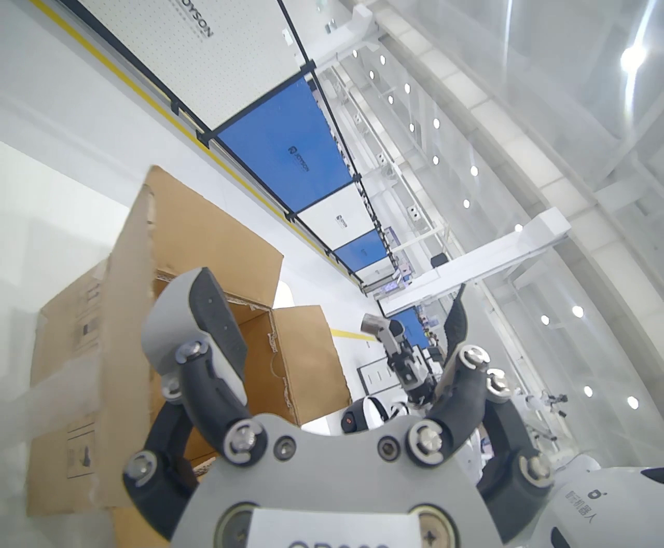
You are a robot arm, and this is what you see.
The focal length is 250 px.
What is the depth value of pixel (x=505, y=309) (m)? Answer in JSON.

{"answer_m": 6.790}

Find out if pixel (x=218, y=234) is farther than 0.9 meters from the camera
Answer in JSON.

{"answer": false}

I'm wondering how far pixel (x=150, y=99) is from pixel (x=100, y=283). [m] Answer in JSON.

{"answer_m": 2.283}

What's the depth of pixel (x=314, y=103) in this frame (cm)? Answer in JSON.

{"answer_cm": 225.0}

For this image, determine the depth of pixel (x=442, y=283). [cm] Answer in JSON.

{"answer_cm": 639.5}

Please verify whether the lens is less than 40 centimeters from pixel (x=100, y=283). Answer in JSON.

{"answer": true}

